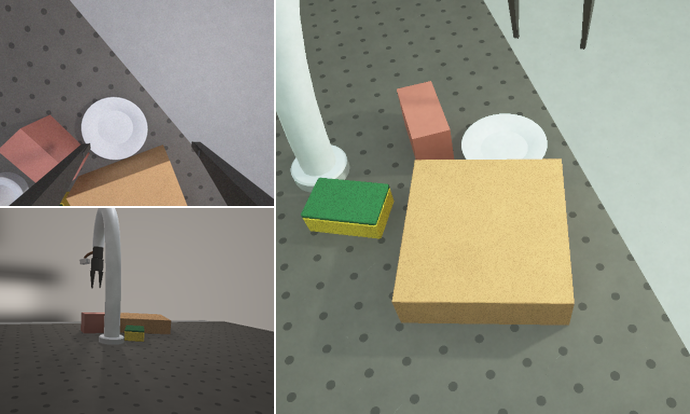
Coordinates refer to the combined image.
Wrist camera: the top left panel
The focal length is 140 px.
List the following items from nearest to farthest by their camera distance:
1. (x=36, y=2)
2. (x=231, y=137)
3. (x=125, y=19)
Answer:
(x=36, y=2)
(x=125, y=19)
(x=231, y=137)

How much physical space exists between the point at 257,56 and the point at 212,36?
35.3 cm

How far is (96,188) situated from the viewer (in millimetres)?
265

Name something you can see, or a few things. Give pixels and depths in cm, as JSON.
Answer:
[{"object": "plate", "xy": [114, 128], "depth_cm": 30.4}, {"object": "block", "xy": [40, 148], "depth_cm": 22.9}]

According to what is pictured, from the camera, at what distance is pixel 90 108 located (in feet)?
0.928

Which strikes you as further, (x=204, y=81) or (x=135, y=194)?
(x=204, y=81)

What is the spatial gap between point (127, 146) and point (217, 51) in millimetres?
960

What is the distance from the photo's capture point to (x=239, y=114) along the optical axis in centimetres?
102.9

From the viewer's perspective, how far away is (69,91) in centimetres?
29.1

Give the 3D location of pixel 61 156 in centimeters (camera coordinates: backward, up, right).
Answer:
(-25.0, -9.6, -13.6)

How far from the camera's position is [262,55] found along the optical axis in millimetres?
949

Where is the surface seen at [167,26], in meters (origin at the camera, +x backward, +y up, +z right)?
(-0.903, 0.500, 0.200)

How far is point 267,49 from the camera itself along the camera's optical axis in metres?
0.942

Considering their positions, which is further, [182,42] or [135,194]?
[182,42]

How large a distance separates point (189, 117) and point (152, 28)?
0.673 meters

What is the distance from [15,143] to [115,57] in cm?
22.6

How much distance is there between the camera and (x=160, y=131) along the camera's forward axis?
0.312 m

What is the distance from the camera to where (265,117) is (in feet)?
3.401
